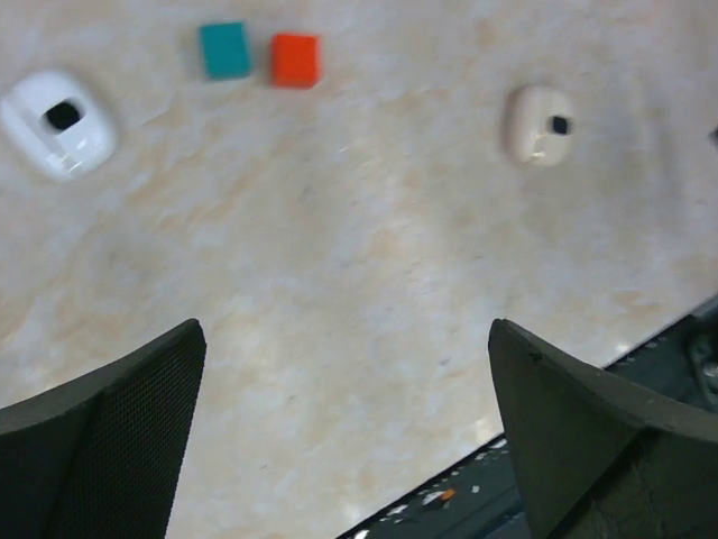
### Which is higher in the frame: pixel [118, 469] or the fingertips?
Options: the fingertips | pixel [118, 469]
the fingertips

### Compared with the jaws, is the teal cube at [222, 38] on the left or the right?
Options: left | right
left

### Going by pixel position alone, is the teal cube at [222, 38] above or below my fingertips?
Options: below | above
above

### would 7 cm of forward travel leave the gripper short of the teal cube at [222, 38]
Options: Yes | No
Yes

